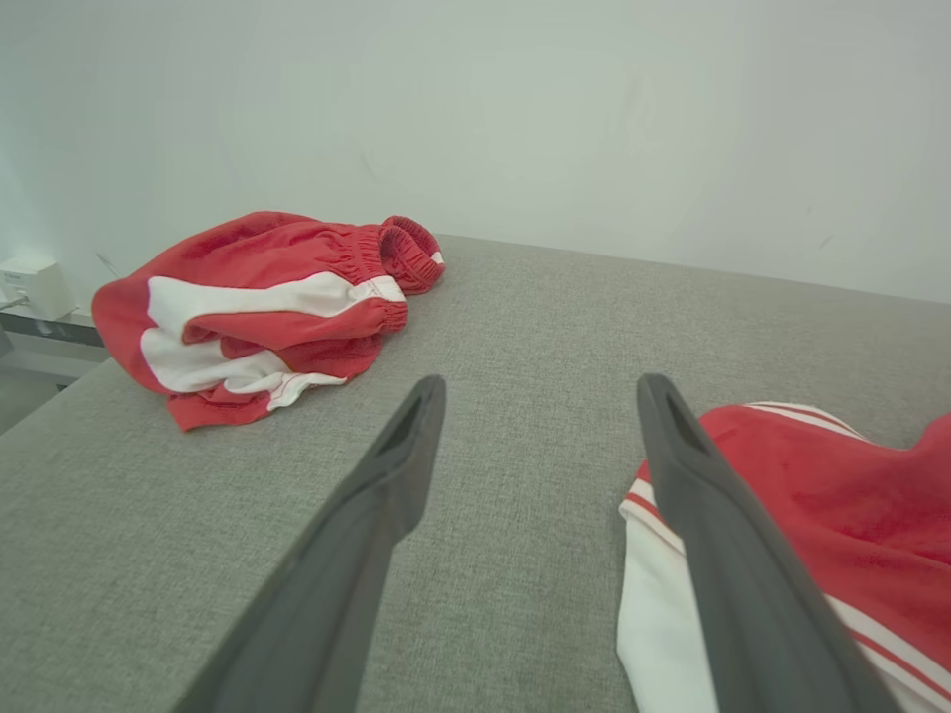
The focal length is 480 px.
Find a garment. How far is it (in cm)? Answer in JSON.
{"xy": [255, 315], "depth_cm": 22.7}
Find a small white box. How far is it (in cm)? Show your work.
Location: (31, 278)
Edge pixels: (21, 258), (49, 319)
Size in pixels = sqrt((49 - 21)**2 + (319 - 258)**2) = 67 px
Actual size ~ 10.3 cm
Distance = focal length * actual size / size in pixels = 480 * 10.3 / 67 = 73.8 cm
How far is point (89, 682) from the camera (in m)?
0.148
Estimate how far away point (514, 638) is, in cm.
16.9
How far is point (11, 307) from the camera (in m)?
0.712
